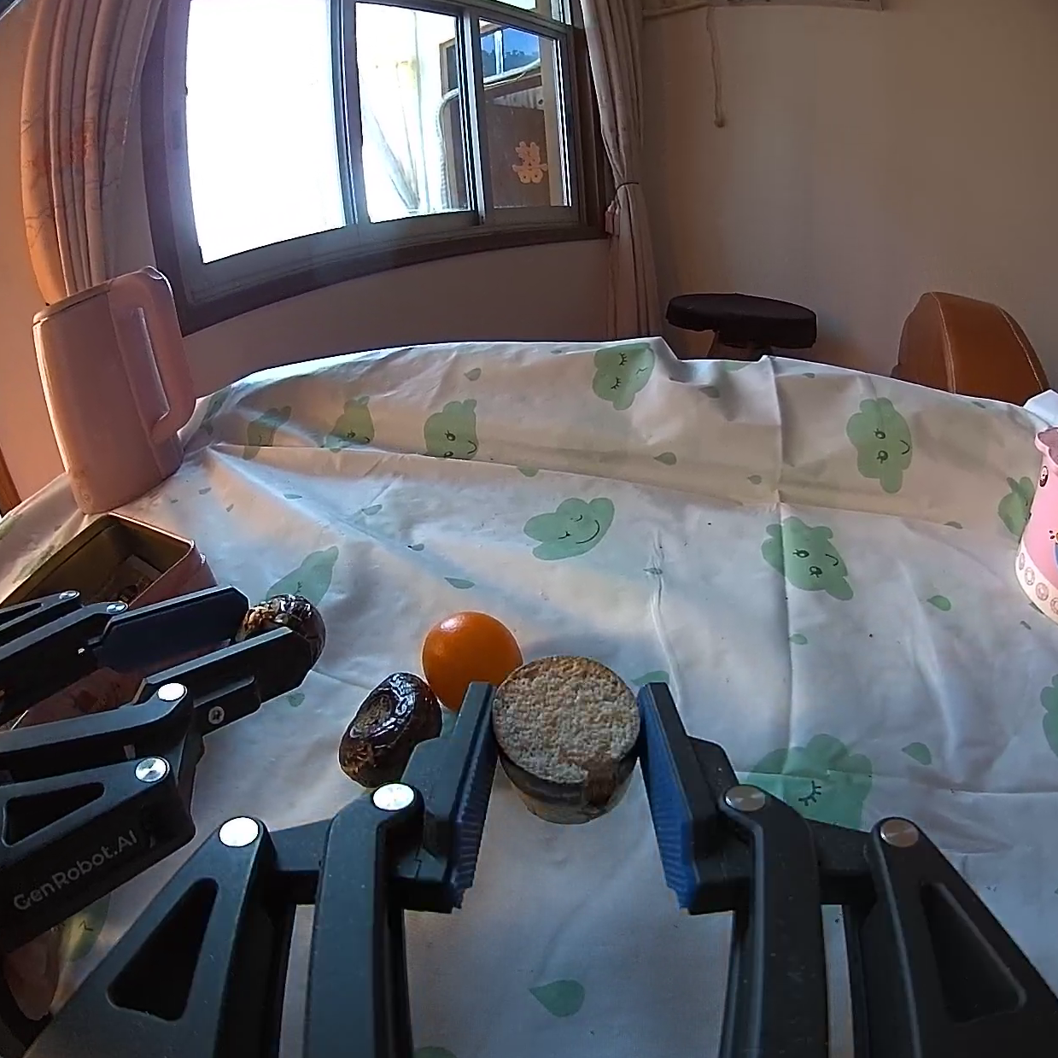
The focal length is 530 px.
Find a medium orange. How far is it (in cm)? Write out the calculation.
Position in the image: (464, 649)
Edge pixels: (426, 679), (508, 629)
Apparent span = sqrt((508 - 426)**2 + (679 - 629)**2) = 96 px
True span ~ 3.4 cm
Depth = focal length * true span / apparent span = 530 * 3.4 / 96 = 18.8 cm
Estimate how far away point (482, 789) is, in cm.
8.9
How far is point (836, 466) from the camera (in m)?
0.28
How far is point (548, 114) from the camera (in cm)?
161.3
